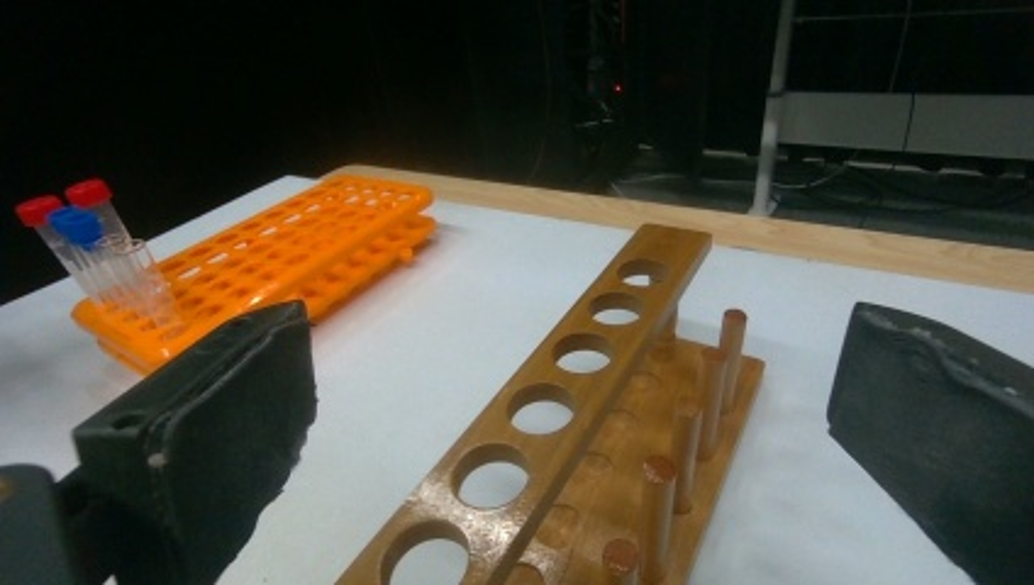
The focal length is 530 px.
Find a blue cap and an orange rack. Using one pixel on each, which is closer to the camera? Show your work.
Blue cap: at (76, 225), depth ≈ 28.7 cm
Orange rack: at (318, 247), depth ≈ 38.7 cm
Compare the depths: 28.7 < 38.7
Answer: blue cap
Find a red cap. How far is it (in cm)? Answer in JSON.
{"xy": [32, 210], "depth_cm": 30.5}
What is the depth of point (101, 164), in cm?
92.7
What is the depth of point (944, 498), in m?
0.068
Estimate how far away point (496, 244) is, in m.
0.452
